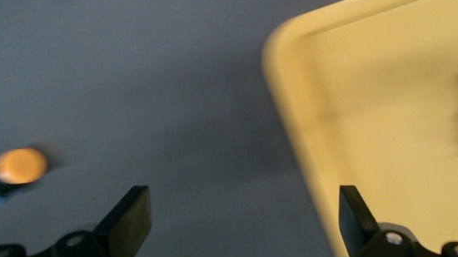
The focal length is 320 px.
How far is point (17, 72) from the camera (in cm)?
32.0
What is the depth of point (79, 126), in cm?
33.5
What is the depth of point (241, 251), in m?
0.372
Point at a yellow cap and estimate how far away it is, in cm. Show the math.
Location: (19, 165)
Opposite edges: (20, 148), (20, 183)
Size in the image = 183 − 148 = 35 px
Actual size ≈ 3.7 cm
Depth = focal length × actual size ÷ size in the image = 320 × 3.7 ÷ 35 = 33.8 cm
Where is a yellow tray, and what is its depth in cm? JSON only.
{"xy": [365, 70], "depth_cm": 27.4}
